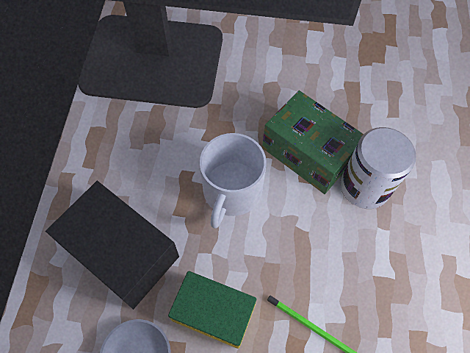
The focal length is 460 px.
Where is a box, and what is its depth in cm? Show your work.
Location: (311, 140)
Opposite edges: (275, 113), (346, 166)
Size in the image = sqrt((346 - 275)**2 + (166 - 113)**2) = 89 px
Physical size ~ 12.3 cm
Distance from the camera = focal length * physical size / size in the image = 460 * 12.3 / 89 = 63.6 cm
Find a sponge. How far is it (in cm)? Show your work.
Location: (212, 309)
Opposite edges: (177, 295), (247, 323)
Size in the image = sqrt((247 - 177)**2 + (323 - 295)**2) = 75 px
Physical size ~ 9.4 cm
Distance from the camera = focal length * physical size / size in the image = 460 * 9.4 / 75 = 57.7 cm
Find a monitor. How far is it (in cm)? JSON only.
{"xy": [181, 52], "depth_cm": 77.6}
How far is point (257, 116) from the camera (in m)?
0.734
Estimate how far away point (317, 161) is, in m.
0.623
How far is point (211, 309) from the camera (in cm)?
57.0
